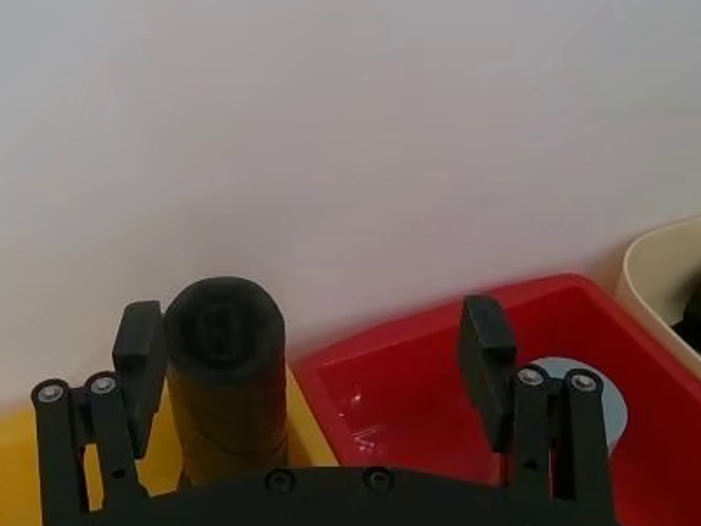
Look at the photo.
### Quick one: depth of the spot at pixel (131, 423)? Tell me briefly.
The depth is 5.7 inches.

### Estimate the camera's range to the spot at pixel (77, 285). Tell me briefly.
The camera is 11.3 inches from the spot at pixel (77, 285).

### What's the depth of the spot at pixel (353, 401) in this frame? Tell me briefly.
Maybe 14.7 inches.

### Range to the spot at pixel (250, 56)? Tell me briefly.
That's 9.8 inches.

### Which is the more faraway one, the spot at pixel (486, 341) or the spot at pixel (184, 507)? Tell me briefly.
The spot at pixel (486, 341) is more distant.

